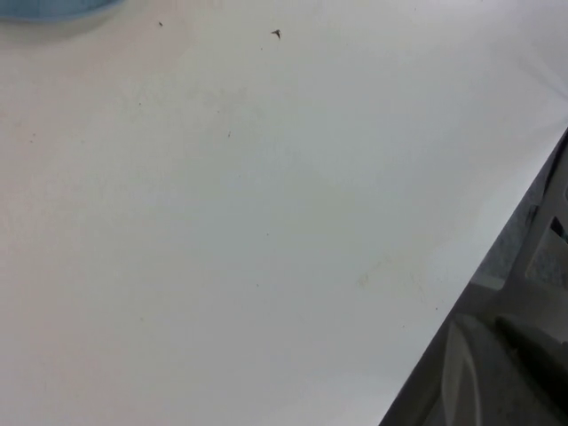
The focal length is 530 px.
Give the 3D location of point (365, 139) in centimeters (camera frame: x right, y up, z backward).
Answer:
(5.4, 5.1, -35.7)

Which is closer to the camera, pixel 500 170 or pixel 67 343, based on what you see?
pixel 67 343

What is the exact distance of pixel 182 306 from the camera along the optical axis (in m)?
0.308

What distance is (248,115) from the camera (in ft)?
1.100

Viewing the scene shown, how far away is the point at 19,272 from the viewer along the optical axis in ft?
0.938

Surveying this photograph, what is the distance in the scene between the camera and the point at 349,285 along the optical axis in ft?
1.113

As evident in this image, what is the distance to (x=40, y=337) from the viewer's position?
0.285 meters

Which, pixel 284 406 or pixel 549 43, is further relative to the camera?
pixel 549 43

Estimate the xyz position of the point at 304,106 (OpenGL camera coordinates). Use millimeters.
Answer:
(13, 71, -347)

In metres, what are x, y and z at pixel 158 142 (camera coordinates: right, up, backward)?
(-0.075, 0.043, -0.317)

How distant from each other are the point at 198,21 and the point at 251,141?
0.268 feet

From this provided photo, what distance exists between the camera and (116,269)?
30.0 centimetres

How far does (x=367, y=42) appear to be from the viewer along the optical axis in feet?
1.207

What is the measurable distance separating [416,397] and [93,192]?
23.3cm

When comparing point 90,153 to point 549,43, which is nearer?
point 90,153

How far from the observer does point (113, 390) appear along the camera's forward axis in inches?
11.44

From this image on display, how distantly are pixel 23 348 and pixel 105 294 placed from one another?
48 mm

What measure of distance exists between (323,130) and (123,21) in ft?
0.454

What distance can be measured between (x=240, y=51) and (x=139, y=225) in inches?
5.03

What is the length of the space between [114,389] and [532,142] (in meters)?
0.330

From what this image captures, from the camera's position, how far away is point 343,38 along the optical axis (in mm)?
362
